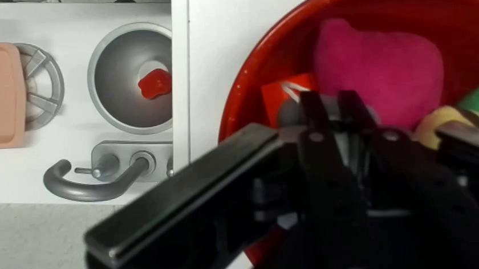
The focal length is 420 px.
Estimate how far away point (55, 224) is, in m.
1.094
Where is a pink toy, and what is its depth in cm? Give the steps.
Location: (385, 64)
Edges: (314, 61), (442, 88)
Span in pixels = √((442 - 314)² + (88 - 61)²) = 131 px
Actual span ≈ 5.8 cm
Depth = focal length × actual span / span in pixels = 420 × 5.8 / 131 = 18.6 cm
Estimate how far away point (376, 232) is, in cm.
8.4
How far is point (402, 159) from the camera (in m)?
0.112
